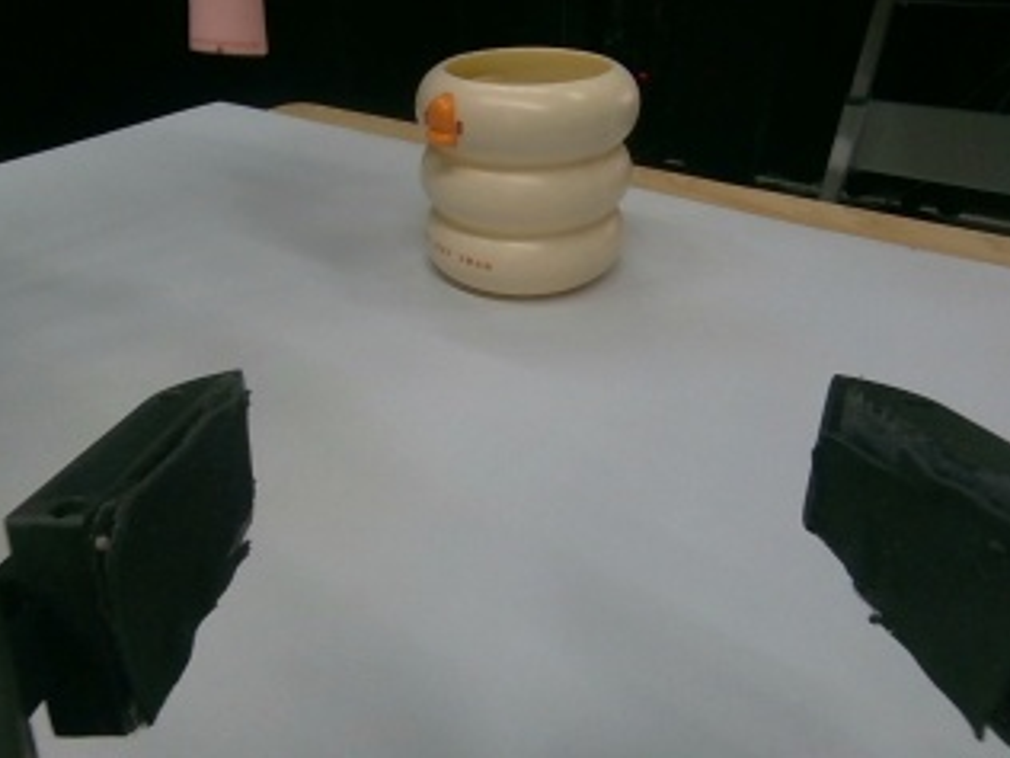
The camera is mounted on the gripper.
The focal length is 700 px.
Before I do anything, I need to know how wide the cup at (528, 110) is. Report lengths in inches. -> About 3.8 inches, judging by the image.
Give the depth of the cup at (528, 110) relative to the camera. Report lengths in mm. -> Roughly 286 millimeters.
